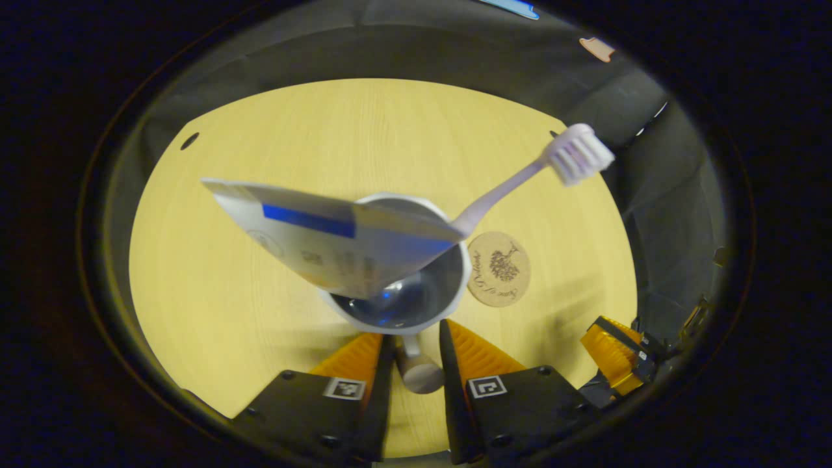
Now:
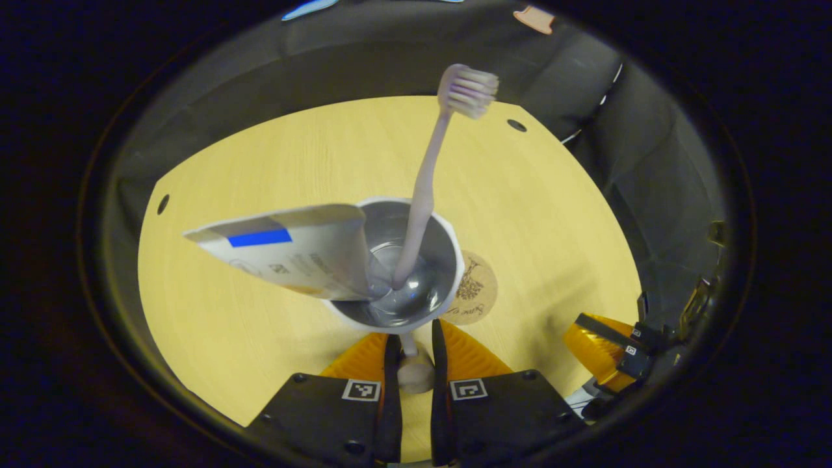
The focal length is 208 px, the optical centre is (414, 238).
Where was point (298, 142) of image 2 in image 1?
[354, 105]
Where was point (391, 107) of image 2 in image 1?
[449, 95]
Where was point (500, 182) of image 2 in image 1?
[541, 183]
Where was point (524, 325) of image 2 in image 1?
[543, 320]
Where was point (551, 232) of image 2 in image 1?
[577, 238]
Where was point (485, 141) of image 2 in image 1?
[531, 144]
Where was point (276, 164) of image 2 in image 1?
[329, 119]
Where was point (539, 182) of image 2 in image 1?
[572, 192]
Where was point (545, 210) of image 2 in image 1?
[575, 218]
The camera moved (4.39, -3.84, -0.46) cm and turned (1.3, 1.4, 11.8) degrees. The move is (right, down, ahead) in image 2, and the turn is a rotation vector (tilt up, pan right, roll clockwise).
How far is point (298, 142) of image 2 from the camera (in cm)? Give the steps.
In image 1: (354, 105)
Lens distortion: too large to triangulate
Depth by eye ≈ 29.3 cm
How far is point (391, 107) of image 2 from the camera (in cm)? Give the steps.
In image 1: (449, 95)
Lens distortion: too large to triangulate
Depth by eye ≈ 37.1 cm
